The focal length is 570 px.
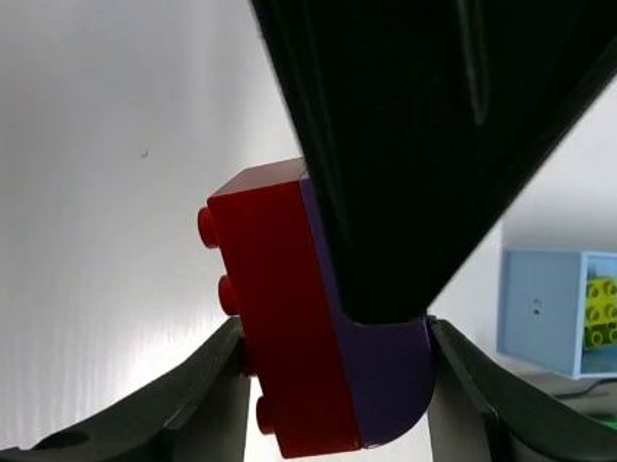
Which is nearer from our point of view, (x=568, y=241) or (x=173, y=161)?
(x=173, y=161)

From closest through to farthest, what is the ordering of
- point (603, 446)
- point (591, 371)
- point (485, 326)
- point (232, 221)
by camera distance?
point (603, 446), point (232, 221), point (591, 371), point (485, 326)

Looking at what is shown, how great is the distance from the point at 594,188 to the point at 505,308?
0.380 feet

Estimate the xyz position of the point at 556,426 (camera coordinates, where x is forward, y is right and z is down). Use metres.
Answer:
(0.076, 0.034, 0.027)

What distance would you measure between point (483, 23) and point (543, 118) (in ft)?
0.045

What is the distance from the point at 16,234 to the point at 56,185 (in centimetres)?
3.1

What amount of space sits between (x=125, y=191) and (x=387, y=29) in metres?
0.273

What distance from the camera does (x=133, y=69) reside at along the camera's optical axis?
0.316 metres

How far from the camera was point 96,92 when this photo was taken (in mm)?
310

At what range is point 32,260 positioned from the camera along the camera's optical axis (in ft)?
0.986

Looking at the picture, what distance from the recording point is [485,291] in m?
0.378

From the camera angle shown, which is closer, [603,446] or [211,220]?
[603,446]

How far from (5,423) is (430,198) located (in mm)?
297

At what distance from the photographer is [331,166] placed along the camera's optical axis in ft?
0.242

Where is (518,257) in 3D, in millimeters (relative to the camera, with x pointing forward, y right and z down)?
(370, 139, 18)

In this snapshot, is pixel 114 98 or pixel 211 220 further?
pixel 114 98

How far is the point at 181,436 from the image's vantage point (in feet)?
0.263

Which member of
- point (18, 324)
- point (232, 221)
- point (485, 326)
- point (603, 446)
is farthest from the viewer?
point (485, 326)

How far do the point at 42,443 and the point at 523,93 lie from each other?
0.074m

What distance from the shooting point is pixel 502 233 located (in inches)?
15.07

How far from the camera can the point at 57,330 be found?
0.303m

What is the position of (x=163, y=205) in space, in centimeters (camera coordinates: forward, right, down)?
(31.9, -7.9, -1.4)

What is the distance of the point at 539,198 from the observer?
0.392 meters
